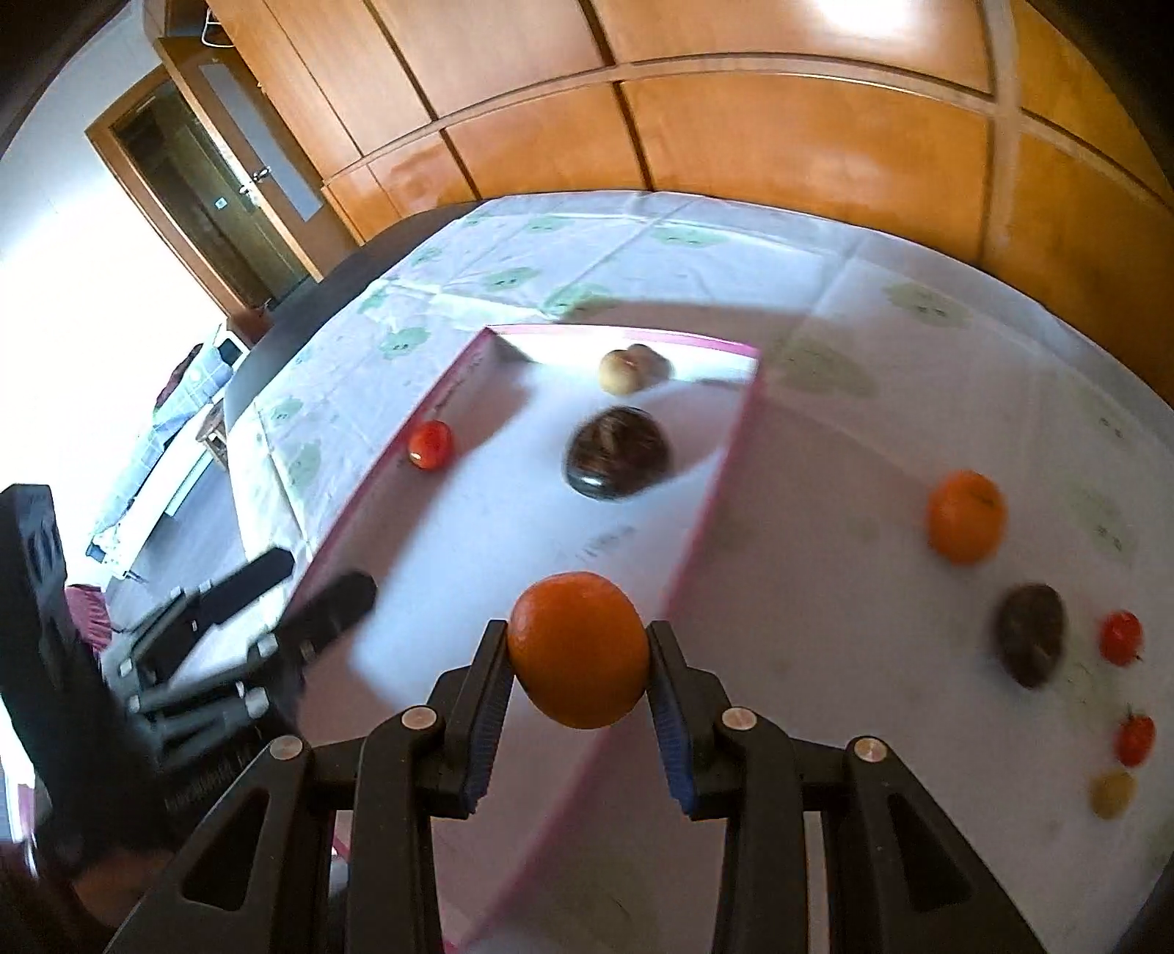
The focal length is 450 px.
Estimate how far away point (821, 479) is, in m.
0.188
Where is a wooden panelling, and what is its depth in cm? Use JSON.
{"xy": [731, 144], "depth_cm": 31.0}
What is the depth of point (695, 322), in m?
0.266
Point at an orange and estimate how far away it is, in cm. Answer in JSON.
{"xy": [577, 637], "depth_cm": 10.1}
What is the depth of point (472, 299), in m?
0.383
